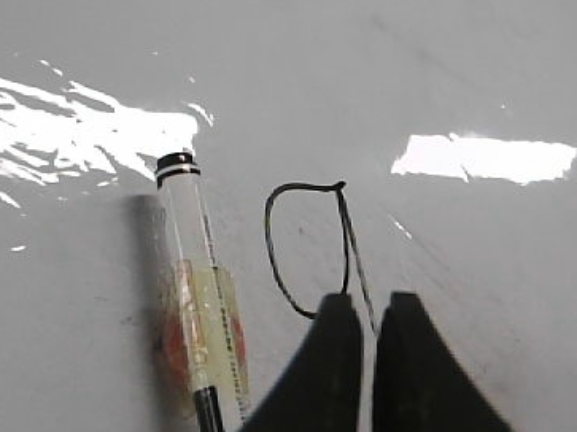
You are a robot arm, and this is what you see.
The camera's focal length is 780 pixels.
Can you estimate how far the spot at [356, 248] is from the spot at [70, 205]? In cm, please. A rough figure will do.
12 cm
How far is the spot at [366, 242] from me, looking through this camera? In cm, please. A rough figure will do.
35 cm
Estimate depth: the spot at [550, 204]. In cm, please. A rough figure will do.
43 cm
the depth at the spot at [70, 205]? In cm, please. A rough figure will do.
28 cm
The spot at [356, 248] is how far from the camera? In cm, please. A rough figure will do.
34 cm
